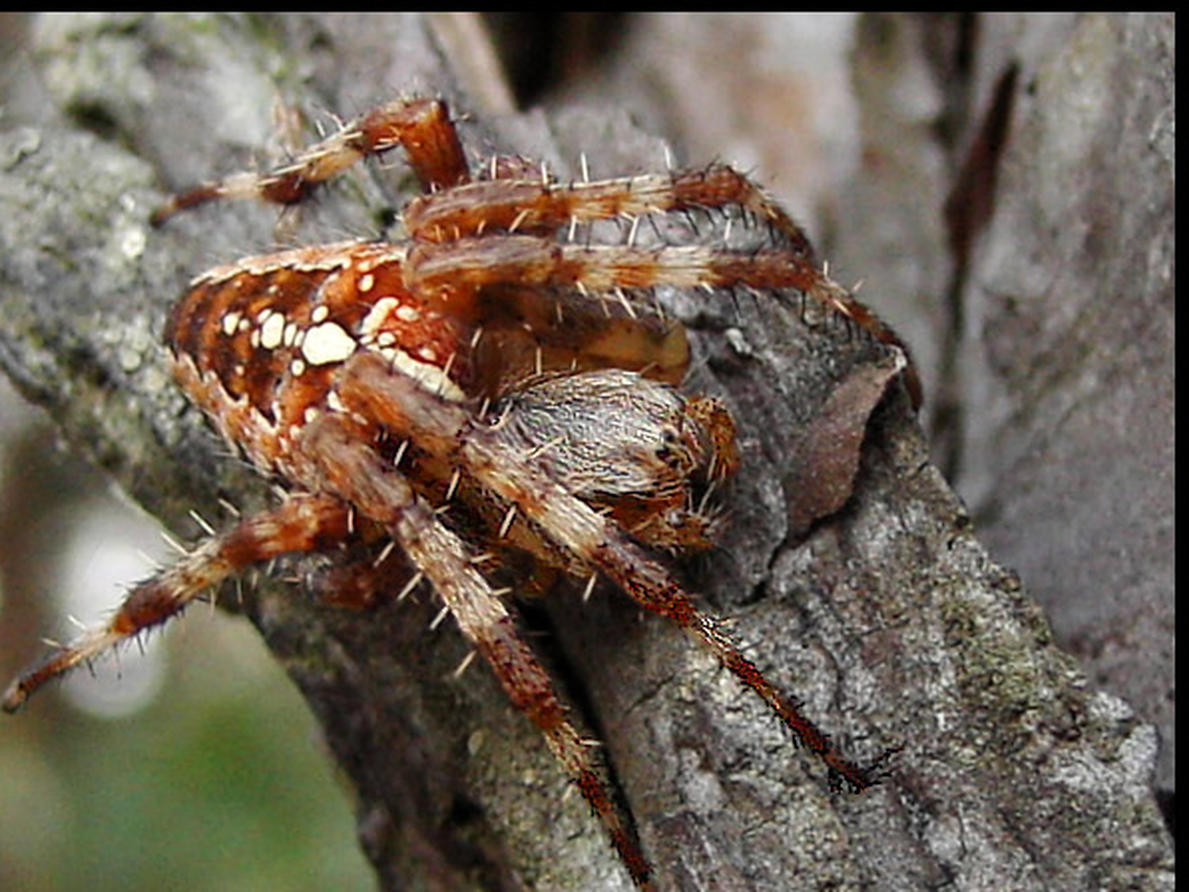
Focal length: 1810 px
To grasp the brown spider located at [475, 403], the gripper must open about 12 mm.
From the viewpoint of this photo, the brown spider located at [475, 403] is 39 mm away.
